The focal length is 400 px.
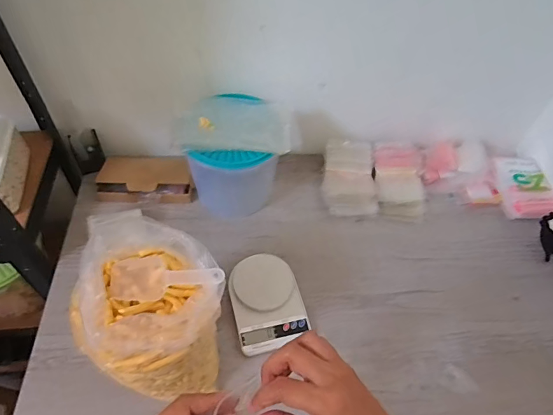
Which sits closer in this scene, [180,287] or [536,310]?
[180,287]

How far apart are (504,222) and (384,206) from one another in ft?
0.926

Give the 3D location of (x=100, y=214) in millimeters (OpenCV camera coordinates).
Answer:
(-367, 14, 844)

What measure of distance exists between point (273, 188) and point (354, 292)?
29.3 centimetres

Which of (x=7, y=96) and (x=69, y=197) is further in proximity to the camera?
(x=69, y=197)

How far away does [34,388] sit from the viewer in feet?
2.189

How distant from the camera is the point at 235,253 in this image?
2.757ft

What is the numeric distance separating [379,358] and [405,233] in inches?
11.30

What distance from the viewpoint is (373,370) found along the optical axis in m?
0.720

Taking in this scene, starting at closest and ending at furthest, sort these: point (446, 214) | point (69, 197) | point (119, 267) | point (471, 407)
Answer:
1. point (119, 267)
2. point (471, 407)
3. point (446, 214)
4. point (69, 197)

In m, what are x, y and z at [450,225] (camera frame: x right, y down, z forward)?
(0.392, 0.041, 0.911)

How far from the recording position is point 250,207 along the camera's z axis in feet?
2.971

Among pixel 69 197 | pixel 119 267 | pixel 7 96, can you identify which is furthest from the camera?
pixel 69 197

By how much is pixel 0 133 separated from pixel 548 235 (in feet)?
3.631

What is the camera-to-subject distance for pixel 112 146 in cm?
93.4

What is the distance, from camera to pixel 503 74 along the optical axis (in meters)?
0.922

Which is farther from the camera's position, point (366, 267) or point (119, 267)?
point (366, 267)

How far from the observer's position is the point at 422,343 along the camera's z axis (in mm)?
756

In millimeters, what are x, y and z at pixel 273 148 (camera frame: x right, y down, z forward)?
(-6, -109, 748)

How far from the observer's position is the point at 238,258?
839 mm

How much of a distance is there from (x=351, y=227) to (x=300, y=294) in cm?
20.2

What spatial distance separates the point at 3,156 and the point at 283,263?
0.542 metres

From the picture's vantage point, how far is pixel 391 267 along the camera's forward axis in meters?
0.852
